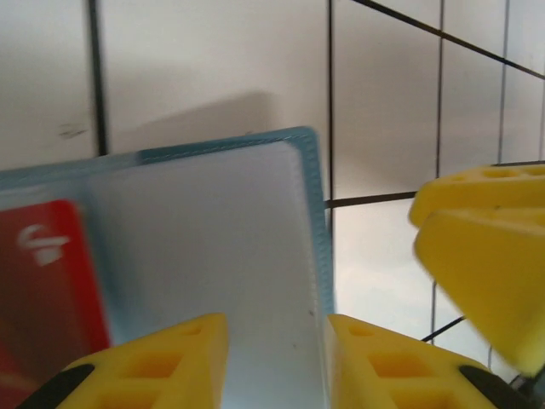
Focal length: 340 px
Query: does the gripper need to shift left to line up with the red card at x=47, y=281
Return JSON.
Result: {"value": true}
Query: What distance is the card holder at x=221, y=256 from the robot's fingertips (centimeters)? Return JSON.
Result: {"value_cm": 3.5}
